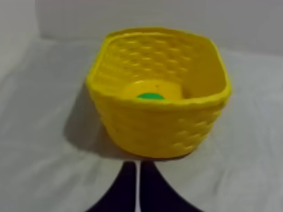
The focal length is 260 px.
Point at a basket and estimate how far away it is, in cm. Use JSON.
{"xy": [159, 109], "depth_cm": 29.1}
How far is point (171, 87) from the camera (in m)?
0.512
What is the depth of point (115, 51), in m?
0.460
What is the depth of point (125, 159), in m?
0.371
